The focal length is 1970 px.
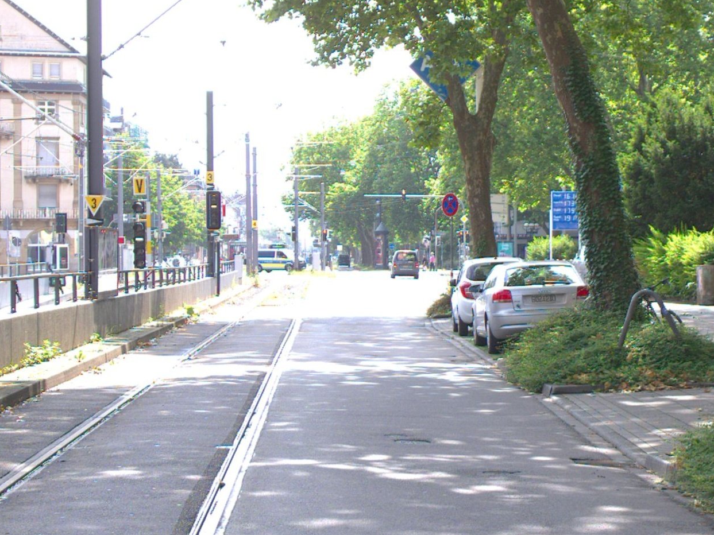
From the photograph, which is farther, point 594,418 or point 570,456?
point 594,418

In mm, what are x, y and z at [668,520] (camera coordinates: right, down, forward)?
(1859, 1500, 11754)

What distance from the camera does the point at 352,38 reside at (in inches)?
1989

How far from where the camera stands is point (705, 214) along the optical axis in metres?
58.3

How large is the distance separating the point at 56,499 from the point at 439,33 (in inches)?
1582

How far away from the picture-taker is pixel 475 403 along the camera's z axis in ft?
68.0

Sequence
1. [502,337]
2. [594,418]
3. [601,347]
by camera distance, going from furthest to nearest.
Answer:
[502,337] > [601,347] > [594,418]

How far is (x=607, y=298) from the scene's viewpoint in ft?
100

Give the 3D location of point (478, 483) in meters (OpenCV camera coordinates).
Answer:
(0.83, 1.47, 13.50)

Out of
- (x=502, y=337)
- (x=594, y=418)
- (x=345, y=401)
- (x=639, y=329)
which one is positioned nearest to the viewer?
(x=594, y=418)

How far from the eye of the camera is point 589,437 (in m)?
17.4

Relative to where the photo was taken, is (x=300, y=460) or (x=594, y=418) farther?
(x=594, y=418)

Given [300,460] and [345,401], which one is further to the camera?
[345,401]

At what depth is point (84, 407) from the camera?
19991 millimetres

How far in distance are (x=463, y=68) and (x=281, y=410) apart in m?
26.6

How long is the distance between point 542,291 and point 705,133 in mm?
30287

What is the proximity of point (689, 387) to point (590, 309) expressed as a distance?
5.64 metres

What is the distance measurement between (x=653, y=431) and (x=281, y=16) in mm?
36473

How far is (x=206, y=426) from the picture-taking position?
17.6 meters

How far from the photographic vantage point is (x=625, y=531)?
11.2 m

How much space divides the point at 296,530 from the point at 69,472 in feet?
11.6

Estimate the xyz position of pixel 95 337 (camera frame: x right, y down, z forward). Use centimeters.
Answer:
(-390, 104, 2937)

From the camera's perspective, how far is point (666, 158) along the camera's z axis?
5874cm
